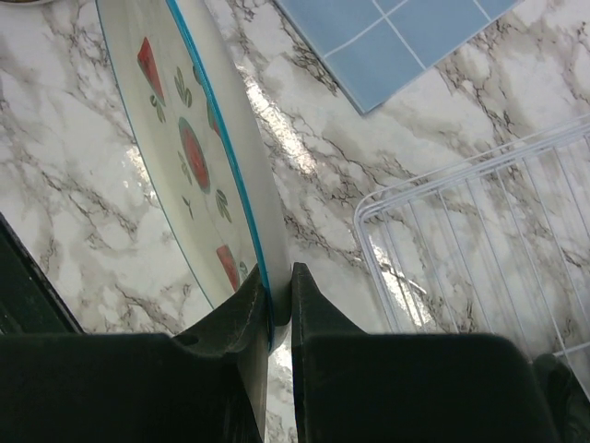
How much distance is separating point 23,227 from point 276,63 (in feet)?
1.101

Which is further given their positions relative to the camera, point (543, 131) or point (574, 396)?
point (543, 131)

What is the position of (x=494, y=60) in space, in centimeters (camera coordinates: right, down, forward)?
(20.5, -17.0, 37.3)

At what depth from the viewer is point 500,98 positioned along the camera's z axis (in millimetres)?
373

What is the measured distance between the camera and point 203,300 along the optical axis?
392mm

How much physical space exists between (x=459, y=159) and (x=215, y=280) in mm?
281

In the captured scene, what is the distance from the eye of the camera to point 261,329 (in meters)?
0.105

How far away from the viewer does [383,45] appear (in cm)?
37.7

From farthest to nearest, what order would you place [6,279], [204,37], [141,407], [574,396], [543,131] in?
1. [6,279]
2. [543,131]
3. [574,396]
4. [204,37]
5. [141,407]

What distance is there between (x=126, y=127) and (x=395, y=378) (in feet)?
1.411

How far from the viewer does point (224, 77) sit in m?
0.103

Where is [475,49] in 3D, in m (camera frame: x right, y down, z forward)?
(0.185, -0.181, 0.374)

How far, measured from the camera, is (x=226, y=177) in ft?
0.548

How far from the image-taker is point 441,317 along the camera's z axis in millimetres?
379

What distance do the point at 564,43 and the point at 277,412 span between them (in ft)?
1.609

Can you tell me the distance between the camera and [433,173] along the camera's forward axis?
0.377 m

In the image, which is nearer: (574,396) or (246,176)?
(246,176)

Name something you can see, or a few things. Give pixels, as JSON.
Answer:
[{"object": "white wire rack", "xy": [479, 231]}]
